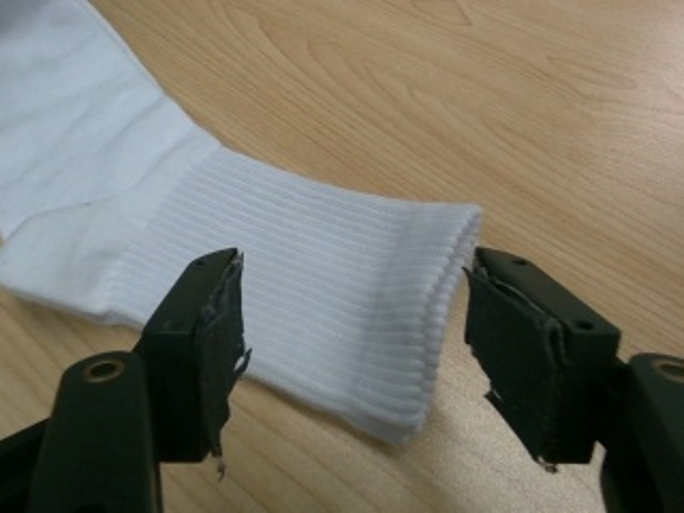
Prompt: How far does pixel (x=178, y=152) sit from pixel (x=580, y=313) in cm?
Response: 14.5

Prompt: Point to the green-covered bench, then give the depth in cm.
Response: green-covered bench not visible

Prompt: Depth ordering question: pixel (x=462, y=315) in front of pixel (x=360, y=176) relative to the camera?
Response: yep

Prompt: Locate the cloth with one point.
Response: (x=349, y=330)

